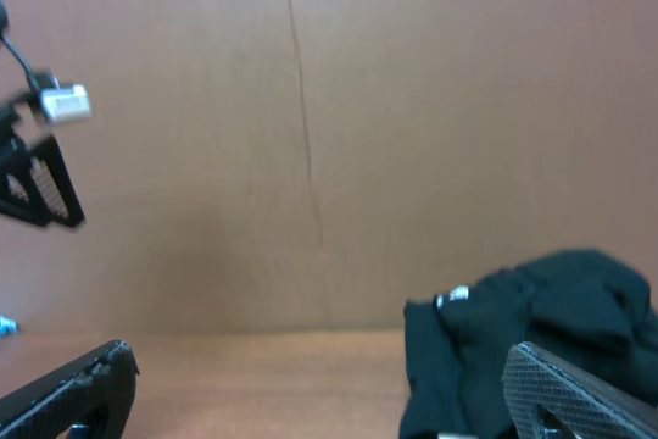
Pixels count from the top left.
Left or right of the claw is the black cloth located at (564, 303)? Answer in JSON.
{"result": "right"}
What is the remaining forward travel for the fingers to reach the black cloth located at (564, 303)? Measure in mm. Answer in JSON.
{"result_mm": 204}
